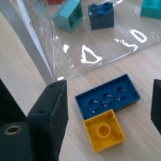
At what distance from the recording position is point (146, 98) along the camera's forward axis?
204 millimetres

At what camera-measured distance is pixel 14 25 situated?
0.495 ft

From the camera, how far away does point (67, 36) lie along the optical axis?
0.259 m

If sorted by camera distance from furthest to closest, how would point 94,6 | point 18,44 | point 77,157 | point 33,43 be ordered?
point 18,44 > point 94,6 > point 77,157 > point 33,43

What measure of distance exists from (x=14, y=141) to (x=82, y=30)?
8.52 inches

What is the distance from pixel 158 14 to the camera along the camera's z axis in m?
0.235

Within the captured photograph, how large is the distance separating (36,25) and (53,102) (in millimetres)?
223

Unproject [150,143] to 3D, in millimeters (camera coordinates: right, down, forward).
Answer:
(71, 64, 185)

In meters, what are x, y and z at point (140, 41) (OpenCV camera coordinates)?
(0.077, -0.050, 0.234)

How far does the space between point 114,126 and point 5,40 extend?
0.647 ft

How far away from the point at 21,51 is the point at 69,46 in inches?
2.66

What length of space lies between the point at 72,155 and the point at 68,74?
0.095 meters

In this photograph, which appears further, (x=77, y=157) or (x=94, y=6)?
(x=94, y=6)

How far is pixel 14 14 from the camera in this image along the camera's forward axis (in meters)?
0.146

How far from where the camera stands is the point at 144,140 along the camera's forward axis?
18.7 centimetres

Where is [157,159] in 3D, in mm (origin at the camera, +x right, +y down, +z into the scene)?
(76, 78, 177)

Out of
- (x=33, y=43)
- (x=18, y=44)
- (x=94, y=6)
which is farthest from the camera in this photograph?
(x=18, y=44)

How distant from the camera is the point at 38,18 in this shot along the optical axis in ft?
0.924

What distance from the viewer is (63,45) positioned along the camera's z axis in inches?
9.98

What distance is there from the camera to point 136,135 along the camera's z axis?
0.190m

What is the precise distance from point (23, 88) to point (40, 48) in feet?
0.191

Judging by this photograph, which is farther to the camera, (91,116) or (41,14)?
(41,14)

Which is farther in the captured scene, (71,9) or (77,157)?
(71,9)
